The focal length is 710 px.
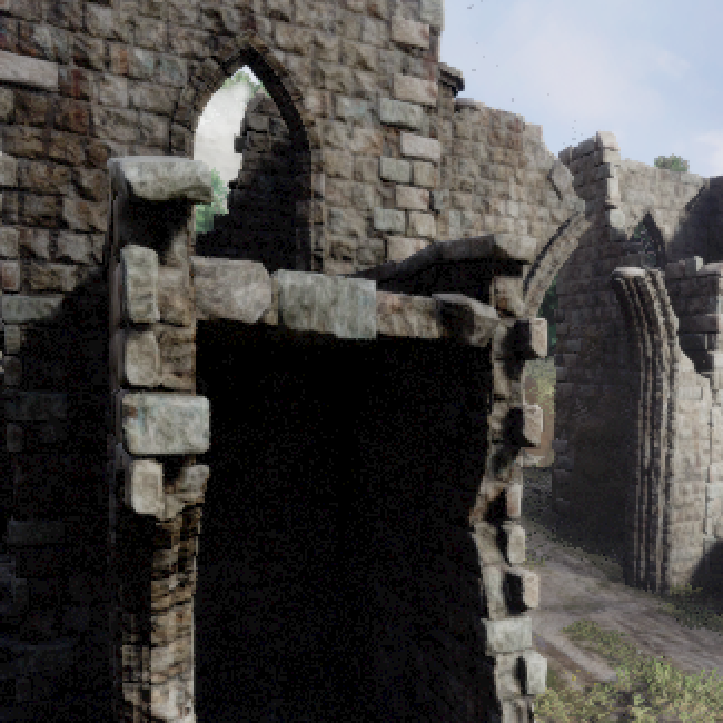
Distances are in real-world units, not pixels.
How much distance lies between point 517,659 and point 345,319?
3.81 m

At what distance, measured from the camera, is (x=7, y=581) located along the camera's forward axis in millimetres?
12915

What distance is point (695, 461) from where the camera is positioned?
1465cm

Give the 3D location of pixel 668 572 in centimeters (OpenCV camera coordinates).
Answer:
(659, 452, 1405)

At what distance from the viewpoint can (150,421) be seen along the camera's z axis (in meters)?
4.70

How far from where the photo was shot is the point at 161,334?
16.1ft

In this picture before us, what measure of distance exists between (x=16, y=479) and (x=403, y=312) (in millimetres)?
6337

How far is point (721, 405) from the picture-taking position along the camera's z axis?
14.9 meters

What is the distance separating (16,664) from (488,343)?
302 inches

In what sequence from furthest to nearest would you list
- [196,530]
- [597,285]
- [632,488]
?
[597,285], [632,488], [196,530]

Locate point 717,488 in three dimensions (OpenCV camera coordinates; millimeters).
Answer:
(8048, 2837, 14783)

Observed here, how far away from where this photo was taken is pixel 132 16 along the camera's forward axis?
10.6 meters

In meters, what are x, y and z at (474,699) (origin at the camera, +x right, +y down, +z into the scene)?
(1.18, 3.50, 6.95)

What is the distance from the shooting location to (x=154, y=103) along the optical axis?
10643mm

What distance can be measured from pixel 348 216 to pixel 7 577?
8.39m

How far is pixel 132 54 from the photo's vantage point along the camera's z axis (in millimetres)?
10563

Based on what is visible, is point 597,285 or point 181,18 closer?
point 181,18

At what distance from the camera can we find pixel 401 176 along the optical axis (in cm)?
1173

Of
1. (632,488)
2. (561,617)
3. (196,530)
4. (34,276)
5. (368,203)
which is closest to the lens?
(196,530)

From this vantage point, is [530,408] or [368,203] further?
[368,203]

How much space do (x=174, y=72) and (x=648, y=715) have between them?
11.2m

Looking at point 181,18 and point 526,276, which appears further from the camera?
point 526,276

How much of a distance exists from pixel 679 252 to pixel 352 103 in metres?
14.3
